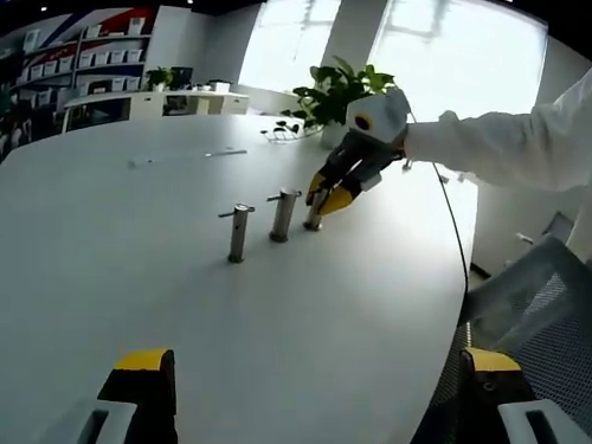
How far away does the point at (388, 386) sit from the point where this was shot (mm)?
~166mm

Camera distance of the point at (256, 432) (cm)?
~11.9cm

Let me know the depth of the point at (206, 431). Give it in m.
~0.111m

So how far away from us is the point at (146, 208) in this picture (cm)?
~31.0cm

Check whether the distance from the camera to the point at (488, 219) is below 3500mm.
Yes

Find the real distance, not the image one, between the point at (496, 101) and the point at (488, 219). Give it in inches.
~45.9in

